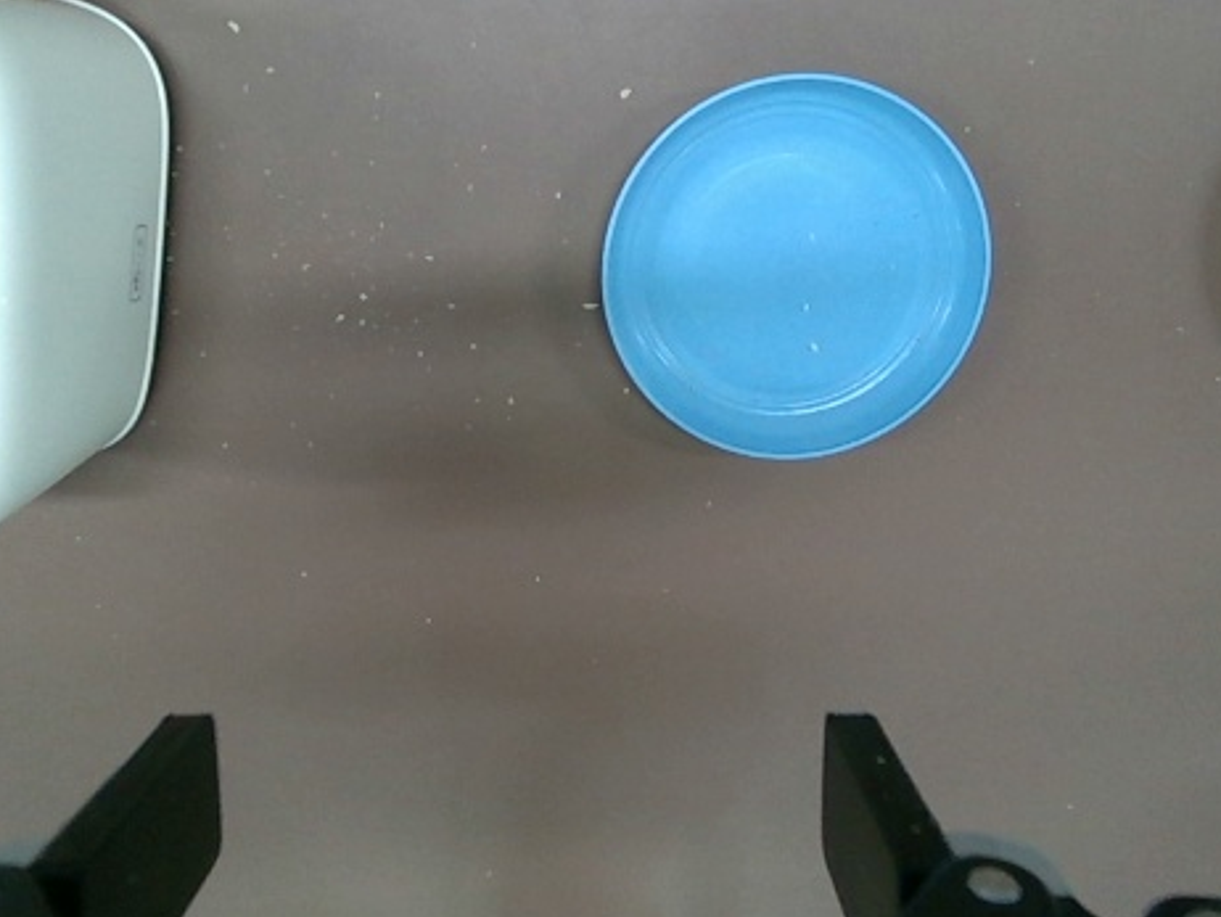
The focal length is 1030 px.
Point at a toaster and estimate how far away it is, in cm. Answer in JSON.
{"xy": [27, 228], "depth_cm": 38.5}
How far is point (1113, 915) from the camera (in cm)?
65.0
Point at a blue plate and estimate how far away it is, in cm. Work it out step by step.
Position in the image: (799, 265)
Endpoints: (601, 266), (992, 266)
Apparent size = 992 − 601 = 391 px
Actual size ≈ 20.1 cm
Depth = focal length × actual size / apparent size = 1030 × 20.1 / 391 = 52.9 cm
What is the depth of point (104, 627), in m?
0.587
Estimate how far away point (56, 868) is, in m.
0.114
